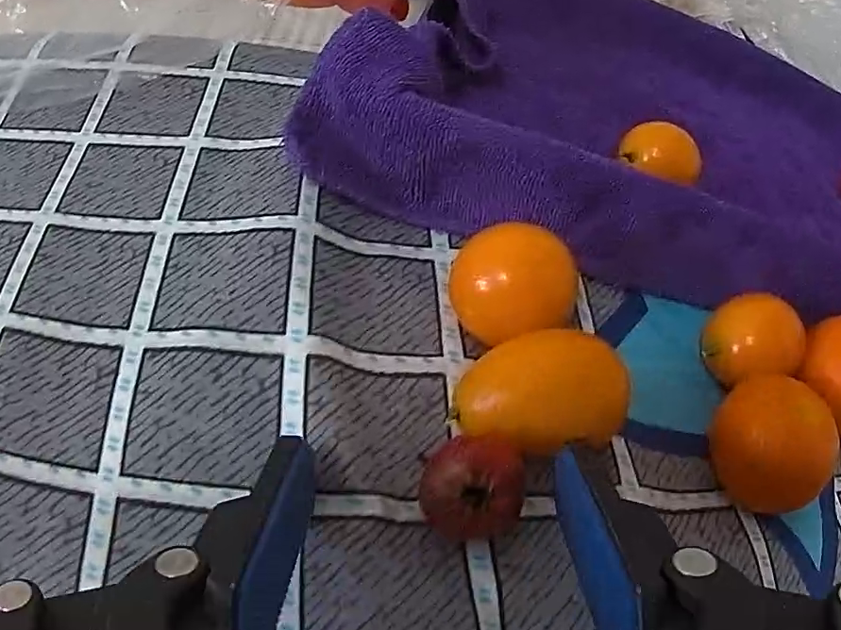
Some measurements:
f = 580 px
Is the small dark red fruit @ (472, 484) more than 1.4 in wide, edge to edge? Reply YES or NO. NO.
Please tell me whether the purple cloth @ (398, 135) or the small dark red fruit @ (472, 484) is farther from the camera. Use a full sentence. Between the purple cloth @ (398, 135) and the small dark red fruit @ (472, 484), the greater distance from the camera belongs to the purple cloth.
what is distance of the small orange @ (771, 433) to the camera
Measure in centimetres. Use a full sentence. The small orange @ (771, 433) has a depth from the camera of 13 cm.
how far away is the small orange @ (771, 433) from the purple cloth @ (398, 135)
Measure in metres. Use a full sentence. In the real scene, the purple cloth @ (398, 135) and the small orange @ (771, 433) are separated by 0.13 m, point to point.
